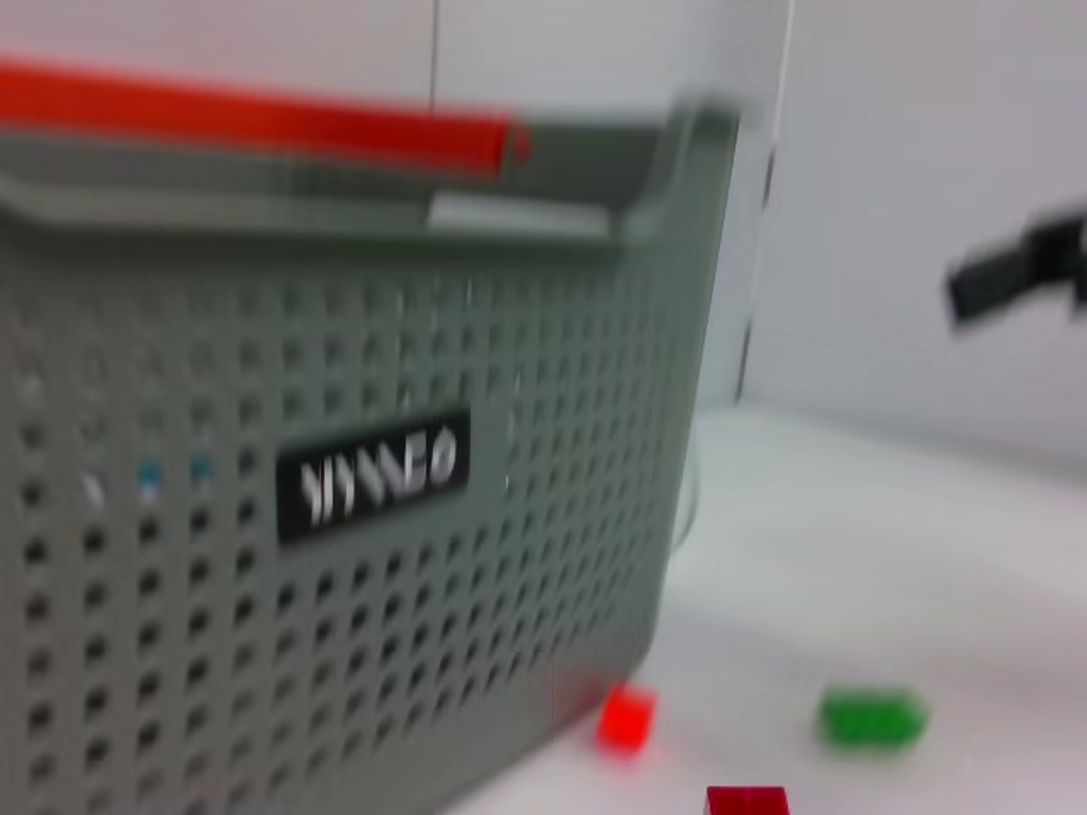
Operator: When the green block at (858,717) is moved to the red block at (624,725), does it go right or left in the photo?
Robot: left
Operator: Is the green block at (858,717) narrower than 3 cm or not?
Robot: yes
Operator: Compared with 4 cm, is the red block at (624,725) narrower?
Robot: yes
